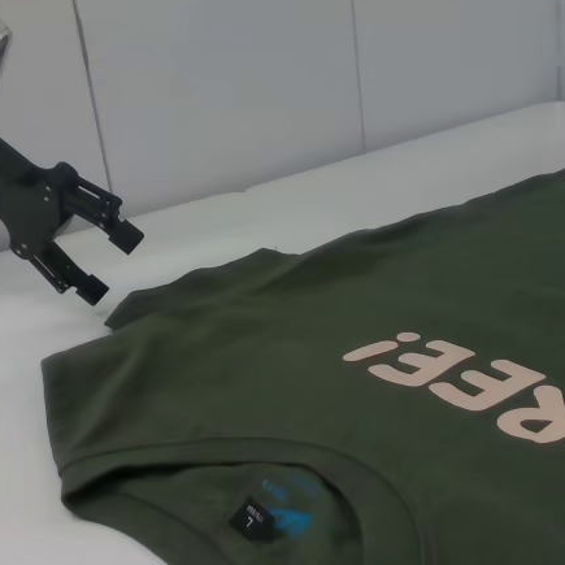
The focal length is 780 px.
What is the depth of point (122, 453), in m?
0.38
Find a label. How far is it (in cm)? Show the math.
Position in the image: (252, 520)
Endpoints: (245, 537), (266, 511)
Size in the image = √((266 - 245)² + (537 - 511)²) = 33 px
Actual size ≈ 1.4 cm
Distance from the camera = focal length · actual size / size in the image = 780 · 1.4 / 33 = 33.1 cm
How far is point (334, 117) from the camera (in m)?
1.07
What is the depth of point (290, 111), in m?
1.04
